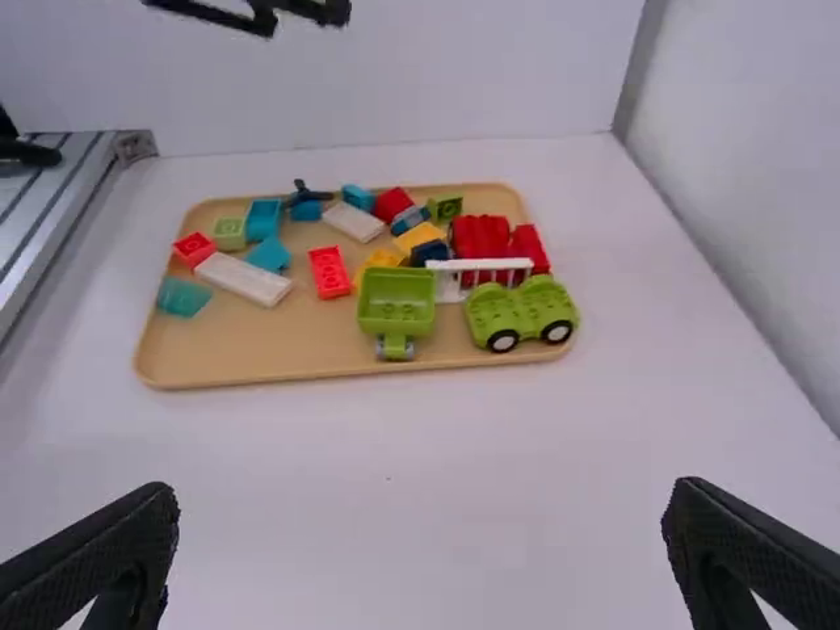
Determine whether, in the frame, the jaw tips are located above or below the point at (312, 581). above
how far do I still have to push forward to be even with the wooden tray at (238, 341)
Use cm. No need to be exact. about 33 cm
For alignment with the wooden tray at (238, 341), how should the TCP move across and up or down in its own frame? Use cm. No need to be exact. left 17 cm, then down 14 cm
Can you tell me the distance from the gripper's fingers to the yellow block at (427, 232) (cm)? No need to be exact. about 45 cm
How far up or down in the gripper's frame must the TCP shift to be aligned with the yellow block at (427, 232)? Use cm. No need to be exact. down 8 cm
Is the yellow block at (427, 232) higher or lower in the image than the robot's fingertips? higher
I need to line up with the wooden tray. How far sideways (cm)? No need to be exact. left 17 cm
